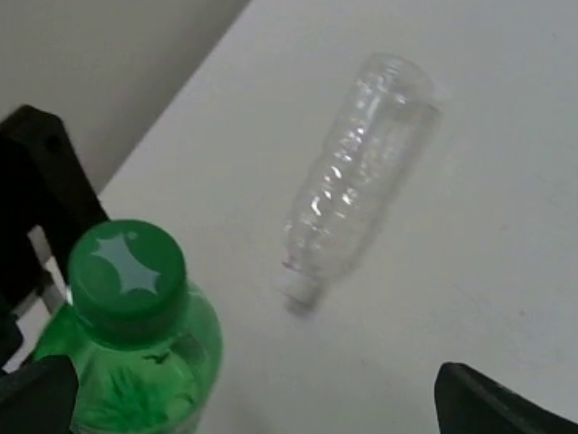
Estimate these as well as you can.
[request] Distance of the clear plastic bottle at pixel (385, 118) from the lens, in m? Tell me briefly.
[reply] About 0.548 meters from the camera.
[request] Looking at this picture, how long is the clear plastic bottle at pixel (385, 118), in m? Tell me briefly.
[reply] I'd put the clear plastic bottle at pixel (385, 118) at 0.244 meters.
